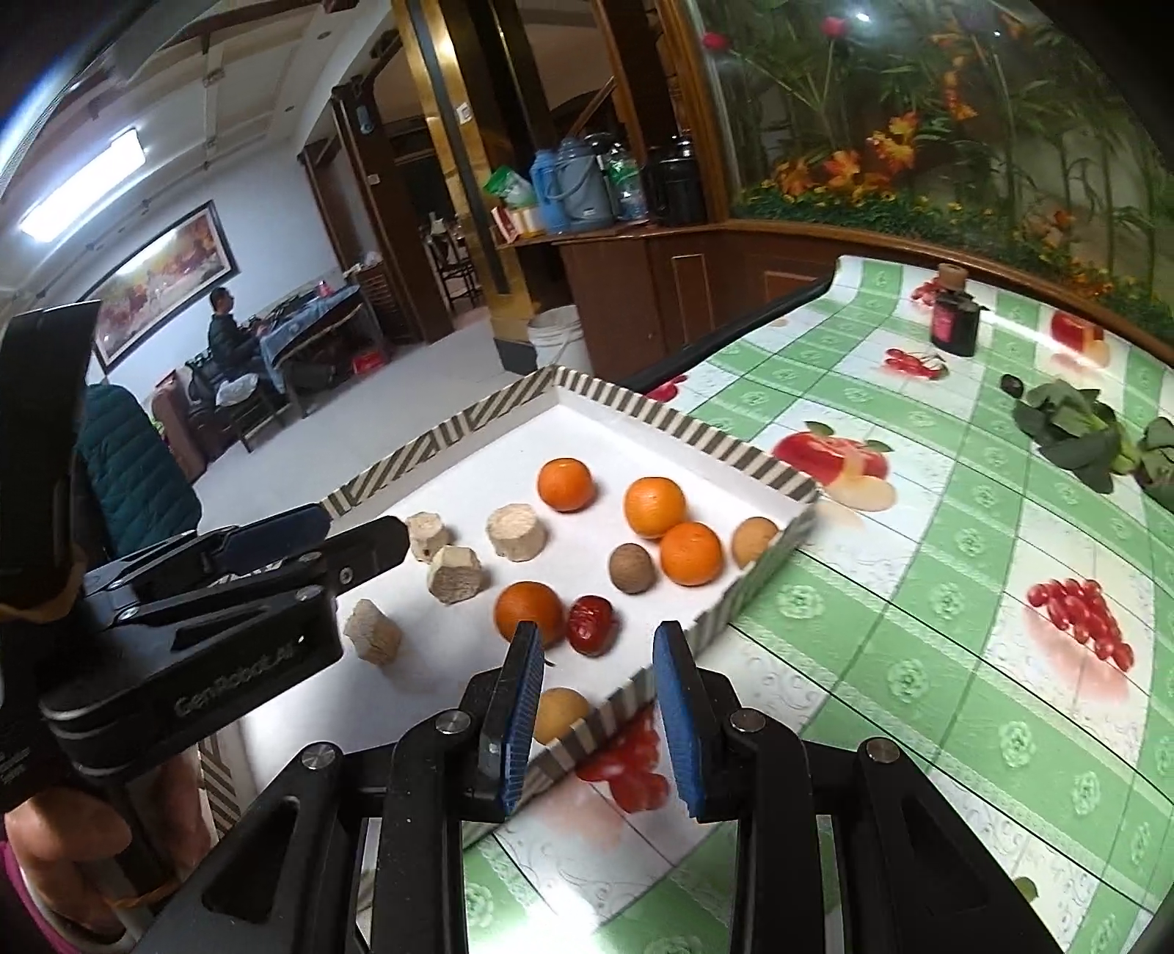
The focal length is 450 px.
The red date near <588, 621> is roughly 0.021m across.
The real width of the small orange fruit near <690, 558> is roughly 0.030m.
